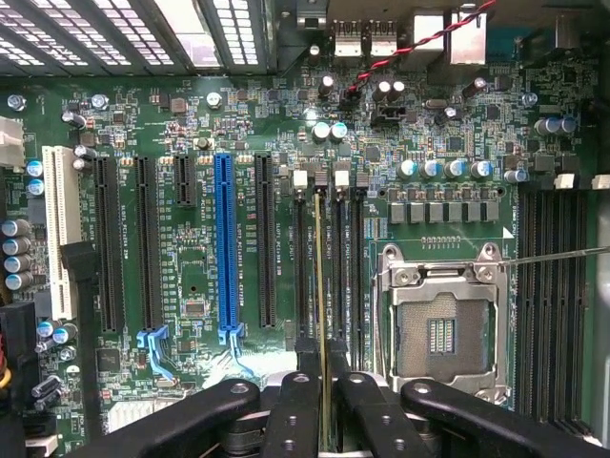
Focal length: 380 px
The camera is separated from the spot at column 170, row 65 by 183 mm.
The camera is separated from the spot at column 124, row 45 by 160 mm.
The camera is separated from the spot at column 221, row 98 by 197 mm.
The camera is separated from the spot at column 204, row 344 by 204 mm.
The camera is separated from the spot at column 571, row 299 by 213 mm.
